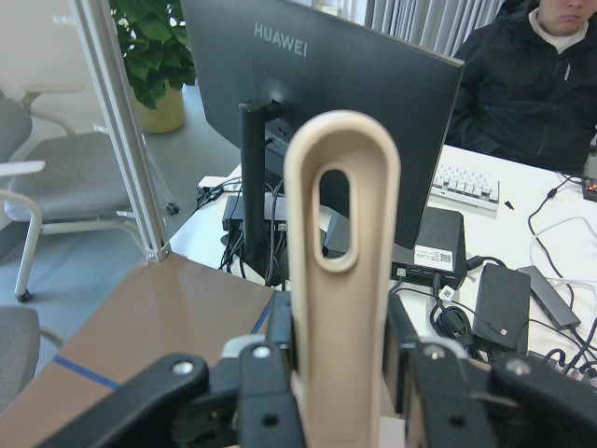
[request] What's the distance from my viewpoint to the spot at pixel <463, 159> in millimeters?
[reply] 1085 mm
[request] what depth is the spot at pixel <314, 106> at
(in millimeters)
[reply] 631 mm
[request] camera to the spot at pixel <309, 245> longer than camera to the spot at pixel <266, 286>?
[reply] nope
